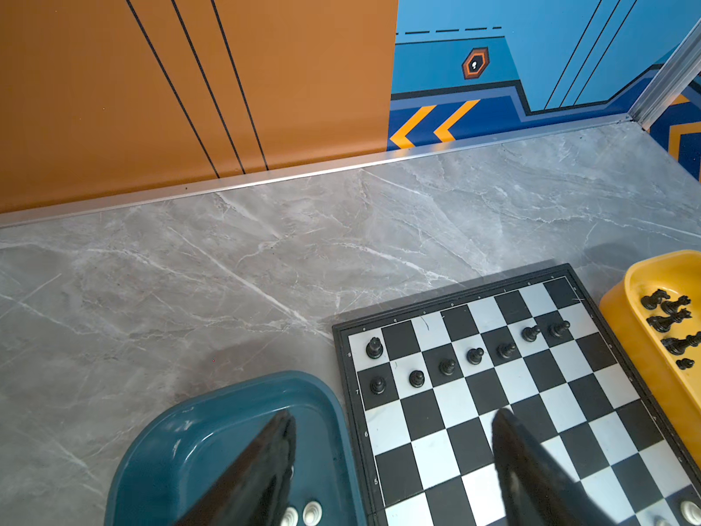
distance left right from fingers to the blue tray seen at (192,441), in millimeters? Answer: That's 180 millimeters to the left.
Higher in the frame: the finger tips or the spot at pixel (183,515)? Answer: In the frame, the finger tips appear higher than the spot at pixel (183,515).
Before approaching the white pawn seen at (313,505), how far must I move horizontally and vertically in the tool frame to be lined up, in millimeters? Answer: It's 69 millimeters to the left and 206 millimeters down in the gripper's frame.
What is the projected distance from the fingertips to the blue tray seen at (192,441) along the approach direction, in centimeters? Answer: Approximately 11.0 centimeters.
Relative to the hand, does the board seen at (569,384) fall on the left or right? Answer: I'm going with right.
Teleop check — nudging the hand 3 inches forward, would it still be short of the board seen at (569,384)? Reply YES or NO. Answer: YES
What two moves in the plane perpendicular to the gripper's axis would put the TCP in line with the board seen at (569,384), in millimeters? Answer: In gripper coordinates, pointing the fingers straight at the board seen at (569,384) calls for a shift of 190 millimeters to the right and 166 millimeters down.
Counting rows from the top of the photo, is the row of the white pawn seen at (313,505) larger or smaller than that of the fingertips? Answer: The row number is larger for the white pawn seen at (313,505).
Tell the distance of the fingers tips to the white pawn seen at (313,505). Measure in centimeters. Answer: That's about 23.1 centimeters.
